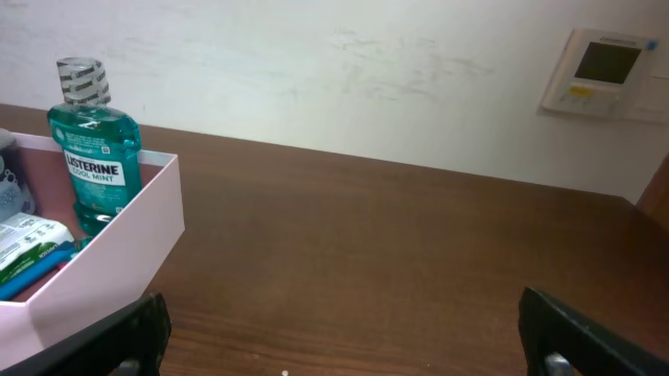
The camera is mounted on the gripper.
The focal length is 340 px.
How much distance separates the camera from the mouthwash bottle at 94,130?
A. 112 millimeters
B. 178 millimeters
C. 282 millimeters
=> C
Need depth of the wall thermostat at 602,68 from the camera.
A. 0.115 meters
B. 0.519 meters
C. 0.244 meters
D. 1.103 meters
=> B
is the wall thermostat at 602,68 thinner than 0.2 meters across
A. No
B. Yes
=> B
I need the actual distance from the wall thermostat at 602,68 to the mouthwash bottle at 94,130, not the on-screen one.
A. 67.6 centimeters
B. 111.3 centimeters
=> A
